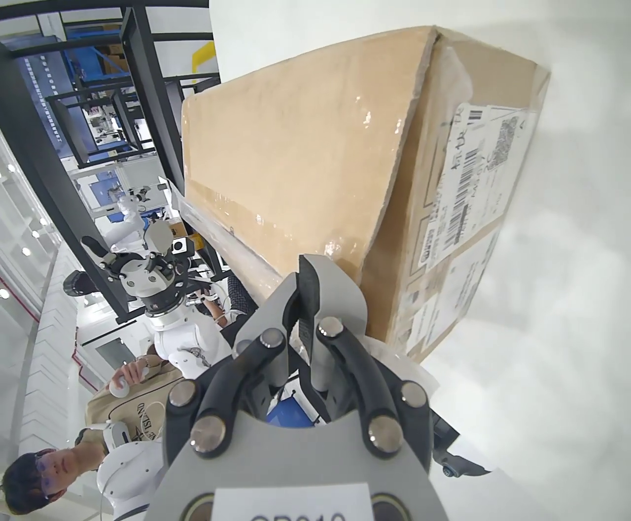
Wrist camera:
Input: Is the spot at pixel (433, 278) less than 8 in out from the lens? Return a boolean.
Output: true
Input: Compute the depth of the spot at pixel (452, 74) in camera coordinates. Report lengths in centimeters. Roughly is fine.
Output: about 8 cm
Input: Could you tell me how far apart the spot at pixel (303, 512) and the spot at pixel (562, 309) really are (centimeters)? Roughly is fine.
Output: about 27 cm
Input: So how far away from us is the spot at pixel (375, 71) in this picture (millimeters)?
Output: about 84 mm
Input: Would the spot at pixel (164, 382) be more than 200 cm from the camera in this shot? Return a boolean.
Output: false
